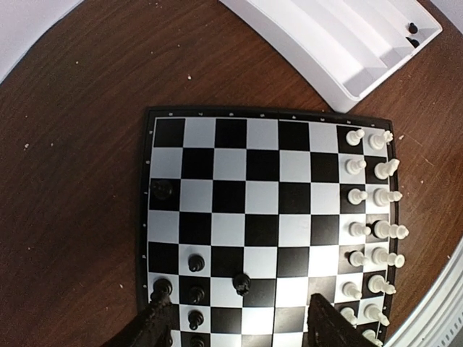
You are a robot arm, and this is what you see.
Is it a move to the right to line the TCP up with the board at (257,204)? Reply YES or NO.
YES
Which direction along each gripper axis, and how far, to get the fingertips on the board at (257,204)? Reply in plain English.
The hand-frame displacement from the fingertips to the board at (257,204) is 0.6 in to the right, 1.1 in down and 5.5 in forward.
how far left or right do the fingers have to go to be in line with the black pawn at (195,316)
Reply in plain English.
Roughly 1.7 in to the left.
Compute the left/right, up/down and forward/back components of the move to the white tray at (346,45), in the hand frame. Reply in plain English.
Looks like 5.5 in to the right, 5.5 in up and 10.0 in forward.
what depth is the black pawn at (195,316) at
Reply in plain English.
Maybe 8.4 in.
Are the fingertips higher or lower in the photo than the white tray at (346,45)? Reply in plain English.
The fingertips are lower in the photo.
